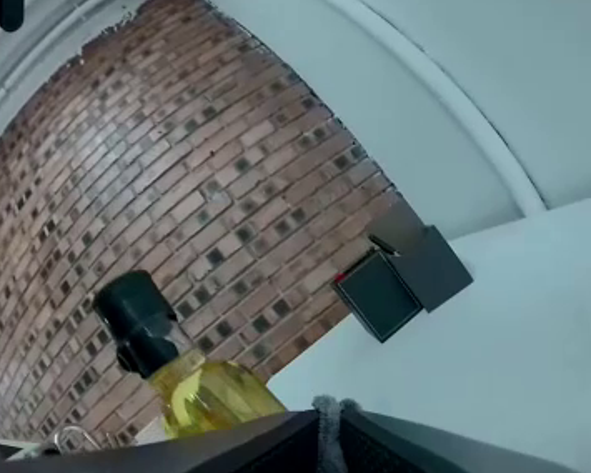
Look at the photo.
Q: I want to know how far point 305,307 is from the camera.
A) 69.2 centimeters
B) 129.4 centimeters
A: A) 69.2 centimeters
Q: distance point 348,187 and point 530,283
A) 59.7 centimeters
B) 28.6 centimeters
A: A) 59.7 centimeters
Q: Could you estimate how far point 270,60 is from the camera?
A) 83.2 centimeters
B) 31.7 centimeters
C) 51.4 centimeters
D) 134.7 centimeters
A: A) 83.2 centimeters
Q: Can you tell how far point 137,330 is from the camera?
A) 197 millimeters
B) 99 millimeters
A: B) 99 millimeters
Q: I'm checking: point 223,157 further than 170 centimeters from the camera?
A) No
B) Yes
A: A) No
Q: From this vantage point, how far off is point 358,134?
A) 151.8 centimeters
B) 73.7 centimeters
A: B) 73.7 centimeters
